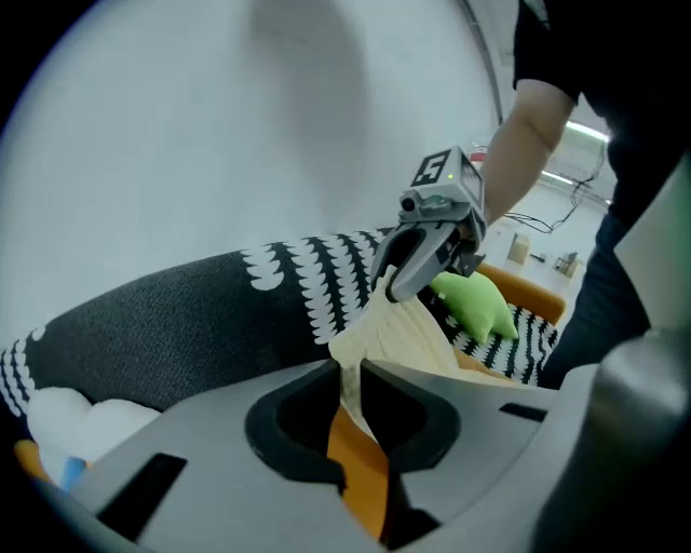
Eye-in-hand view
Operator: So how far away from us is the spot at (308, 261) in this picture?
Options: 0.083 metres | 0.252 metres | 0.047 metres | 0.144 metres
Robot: 0.252 metres
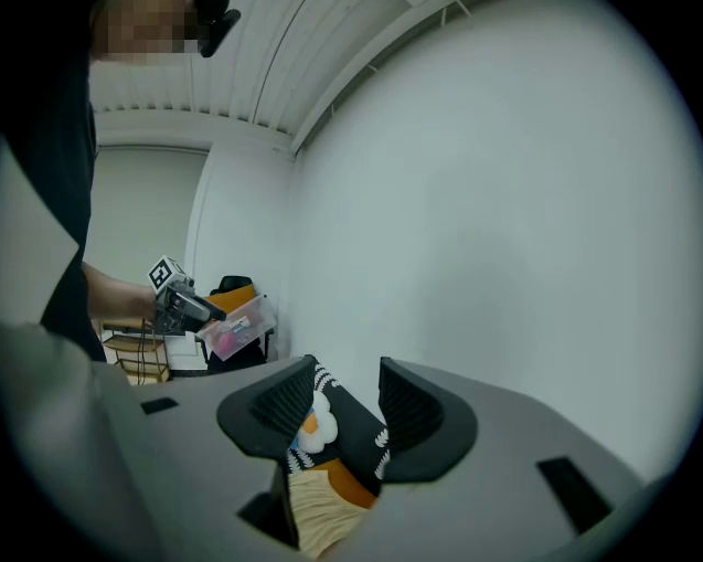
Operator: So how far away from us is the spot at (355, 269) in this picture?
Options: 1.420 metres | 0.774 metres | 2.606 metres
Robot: 0.774 metres
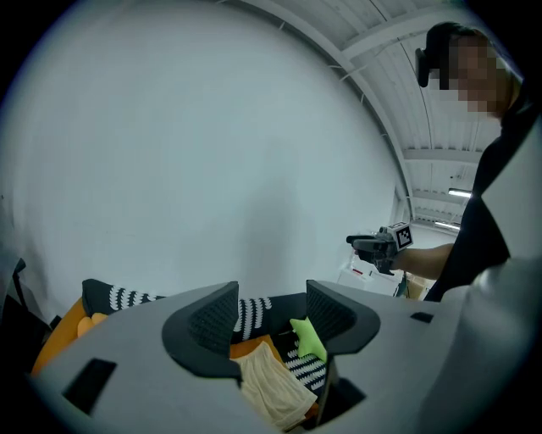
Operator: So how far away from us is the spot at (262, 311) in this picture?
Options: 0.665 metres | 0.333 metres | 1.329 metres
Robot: 0.665 metres
